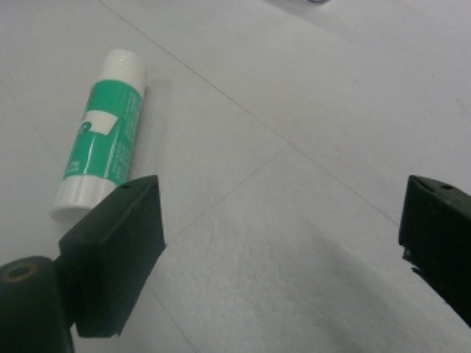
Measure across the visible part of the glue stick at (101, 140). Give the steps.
True size: about 2.4 cm
Endpoints: (77, 132), (131, 150)
Size in the image = sqrt((131 - 77)^2 + (150 - 132)^2) = 57 px
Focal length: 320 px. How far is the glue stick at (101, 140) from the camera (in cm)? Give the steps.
Depth = focal length * true size / size in the image = 320 * 2.4 / 57 = 13.5 cm
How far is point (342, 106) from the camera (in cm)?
17.9
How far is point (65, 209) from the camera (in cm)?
12.5
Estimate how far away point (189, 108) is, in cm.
18.2
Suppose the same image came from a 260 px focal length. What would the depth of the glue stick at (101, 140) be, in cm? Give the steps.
Depth = focal length * true size / size in the image = 260 * 2.4 / 57 = 10.9 cm
